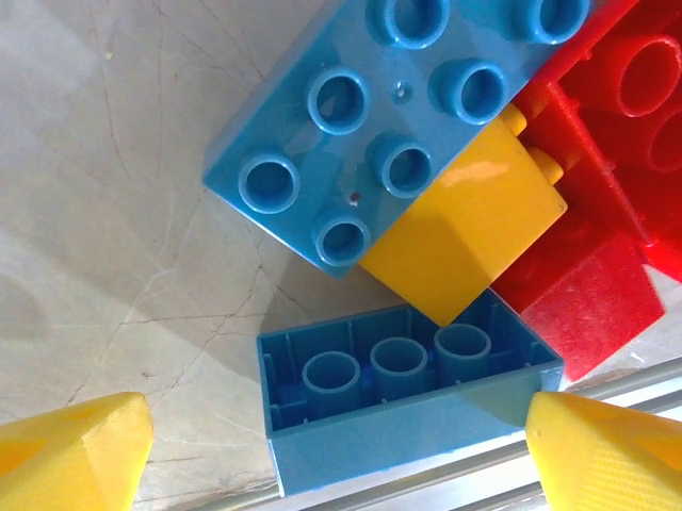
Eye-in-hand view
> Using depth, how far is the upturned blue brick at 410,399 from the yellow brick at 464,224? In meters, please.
0.037 meters
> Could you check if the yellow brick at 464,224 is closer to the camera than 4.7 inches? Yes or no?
yes
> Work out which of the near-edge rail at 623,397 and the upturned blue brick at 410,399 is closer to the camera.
the upturned blue brick
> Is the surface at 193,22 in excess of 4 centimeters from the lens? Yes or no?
yes
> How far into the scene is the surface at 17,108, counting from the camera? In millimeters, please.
71 millimeters
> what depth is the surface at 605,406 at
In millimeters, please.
82 millimeters
